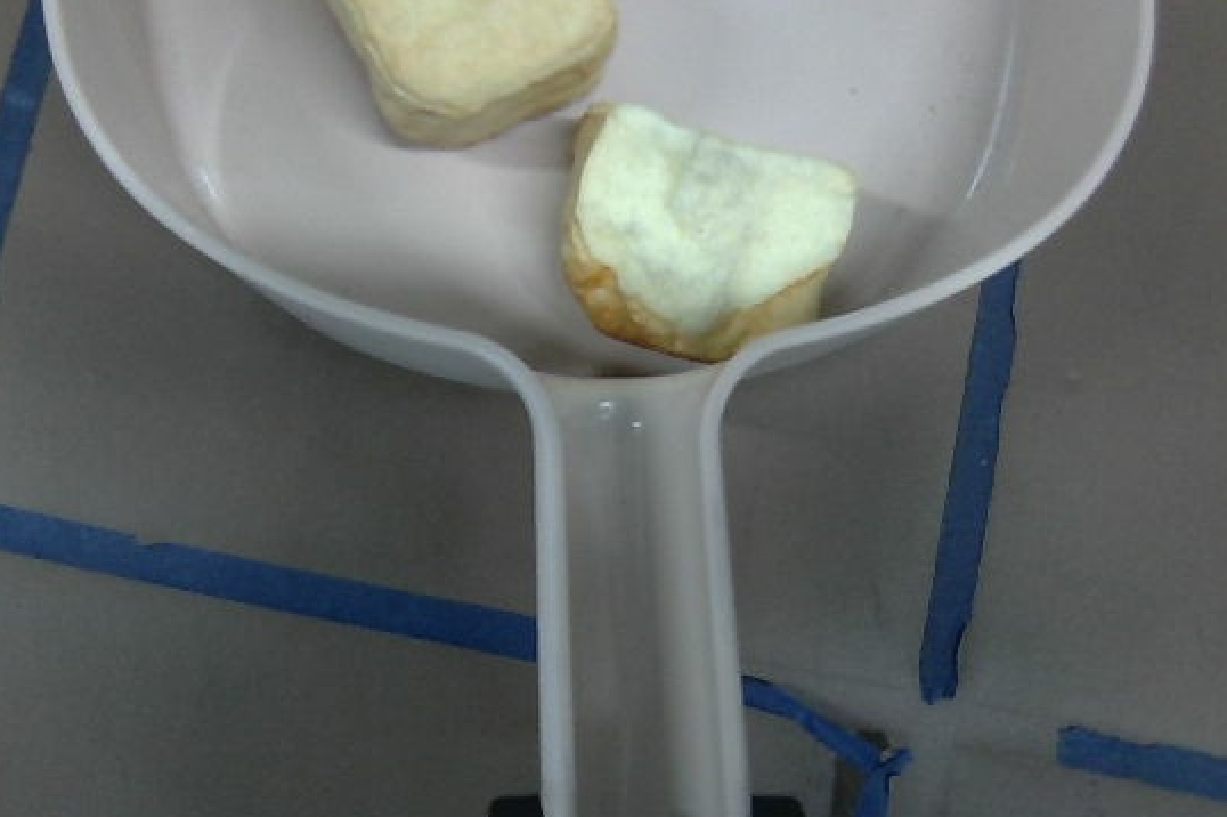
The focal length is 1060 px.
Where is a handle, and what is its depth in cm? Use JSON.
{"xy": [648, 804], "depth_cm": 14.8}
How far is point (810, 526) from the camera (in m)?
0.24
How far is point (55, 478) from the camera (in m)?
0.24
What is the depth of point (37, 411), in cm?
24.3
